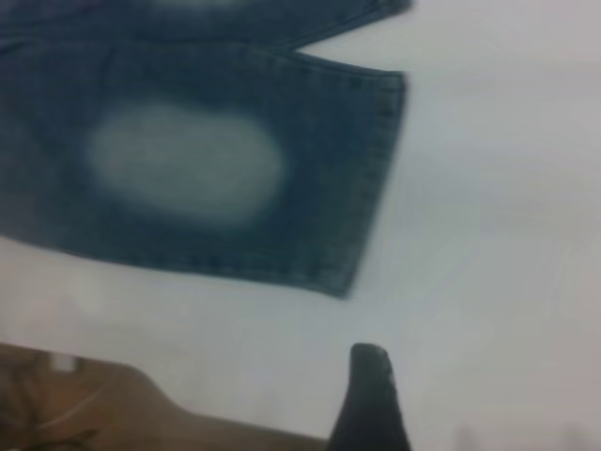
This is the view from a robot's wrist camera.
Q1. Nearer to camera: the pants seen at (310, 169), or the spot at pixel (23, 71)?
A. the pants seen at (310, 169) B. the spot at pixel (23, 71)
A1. A.

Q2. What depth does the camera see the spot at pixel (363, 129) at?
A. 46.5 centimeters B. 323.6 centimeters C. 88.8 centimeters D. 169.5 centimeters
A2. A.

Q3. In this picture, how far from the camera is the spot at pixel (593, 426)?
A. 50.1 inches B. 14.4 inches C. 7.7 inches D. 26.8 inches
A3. B.

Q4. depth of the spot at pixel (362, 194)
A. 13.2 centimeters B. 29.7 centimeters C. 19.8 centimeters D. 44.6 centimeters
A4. D.

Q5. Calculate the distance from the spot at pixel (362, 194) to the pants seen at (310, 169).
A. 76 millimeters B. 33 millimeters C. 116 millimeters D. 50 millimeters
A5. D.

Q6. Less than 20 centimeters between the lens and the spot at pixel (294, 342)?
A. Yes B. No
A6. B.

